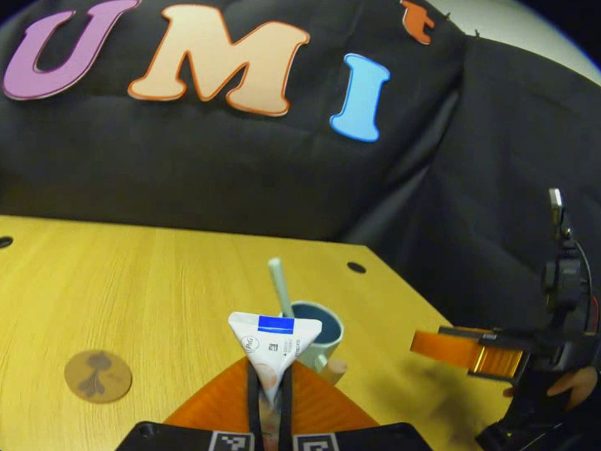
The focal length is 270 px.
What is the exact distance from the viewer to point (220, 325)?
1.128 ft

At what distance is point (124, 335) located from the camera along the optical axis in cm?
25.8

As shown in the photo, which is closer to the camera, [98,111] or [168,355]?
[168,355]

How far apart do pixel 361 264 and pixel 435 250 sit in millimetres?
327

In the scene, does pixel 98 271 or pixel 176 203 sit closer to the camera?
pixel 98 271

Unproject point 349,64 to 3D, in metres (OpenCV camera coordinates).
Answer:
(0.133, -0.466, 0.548)

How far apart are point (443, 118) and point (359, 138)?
411 millimetres

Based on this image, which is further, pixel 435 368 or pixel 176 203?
pixel 176 203

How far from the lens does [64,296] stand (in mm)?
265

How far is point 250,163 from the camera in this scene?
1.936 ft

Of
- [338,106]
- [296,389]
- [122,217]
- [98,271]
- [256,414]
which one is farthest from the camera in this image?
[338,106]

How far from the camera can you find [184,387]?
221 millimetres

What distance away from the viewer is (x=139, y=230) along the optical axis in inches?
20.83

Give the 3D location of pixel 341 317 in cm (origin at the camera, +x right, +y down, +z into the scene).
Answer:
(7.7, 18.4, 44.5)

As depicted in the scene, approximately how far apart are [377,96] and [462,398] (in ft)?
2.635

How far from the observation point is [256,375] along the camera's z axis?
0.104 m

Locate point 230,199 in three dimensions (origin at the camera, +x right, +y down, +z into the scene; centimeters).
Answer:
(-16.4, -7.3, 61.2)

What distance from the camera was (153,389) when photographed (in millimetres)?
202

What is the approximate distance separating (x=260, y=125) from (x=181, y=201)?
0.867 feet

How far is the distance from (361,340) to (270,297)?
17.9cm

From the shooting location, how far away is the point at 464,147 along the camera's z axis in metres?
0.758

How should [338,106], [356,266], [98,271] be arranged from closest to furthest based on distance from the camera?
[98,271] < [338,106] < [356,266]

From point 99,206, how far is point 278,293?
48.4 cm
